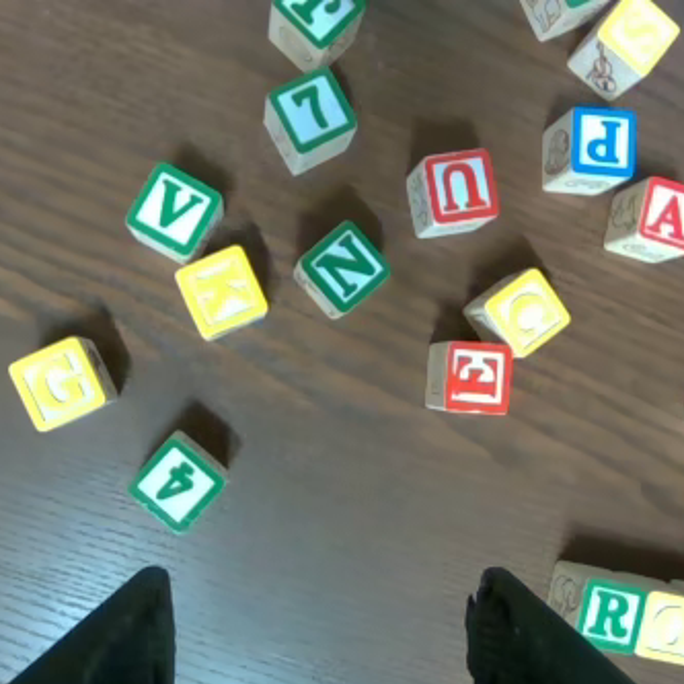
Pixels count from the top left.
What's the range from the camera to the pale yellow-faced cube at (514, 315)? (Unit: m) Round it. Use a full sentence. The z-distance from the camera to the pale yellow-faced cube at (514, 315) is 0.29 metres.
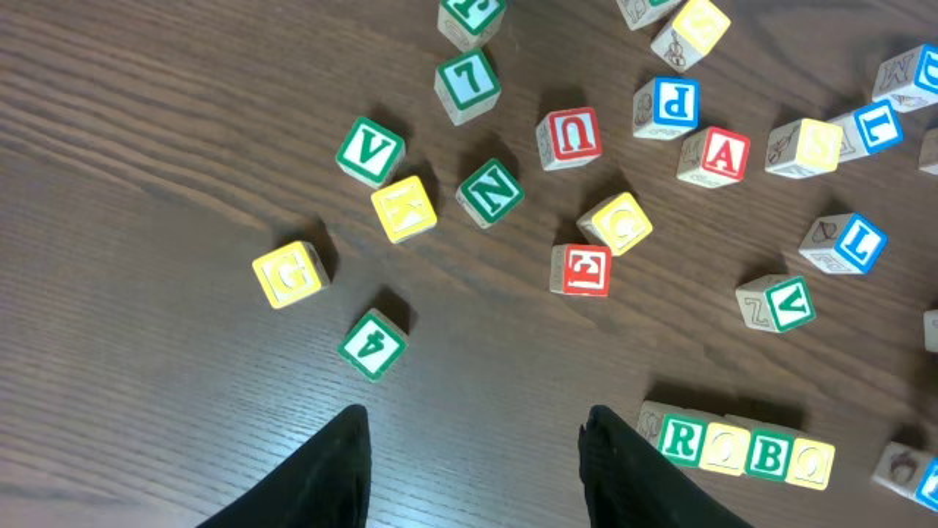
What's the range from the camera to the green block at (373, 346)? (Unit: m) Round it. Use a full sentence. The z-distance from the camera to the green block at (373, 346) is 0.27 metres.
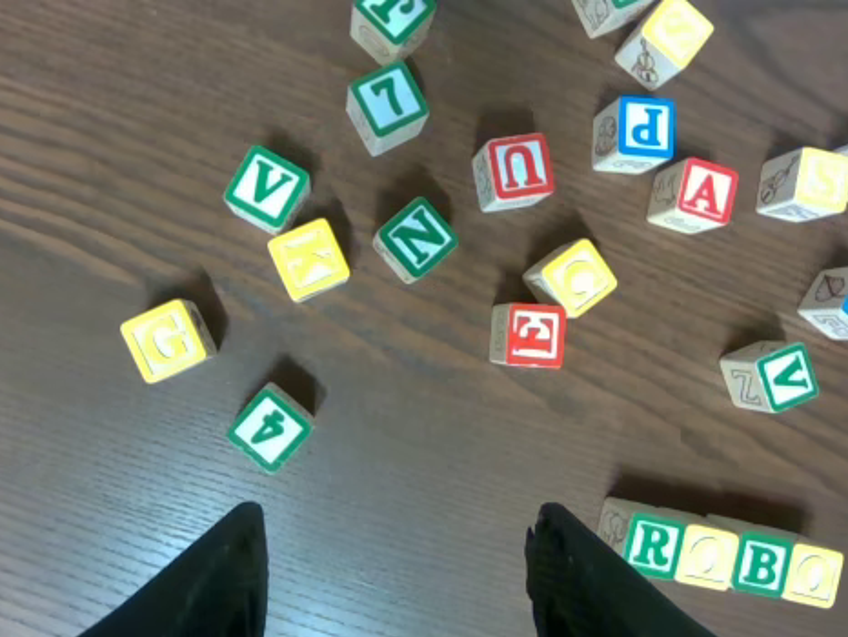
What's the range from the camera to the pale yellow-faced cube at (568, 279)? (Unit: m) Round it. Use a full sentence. The z-distance from the camera to the pale yellow-faced cube at (568, 279) is 0.29 metres.
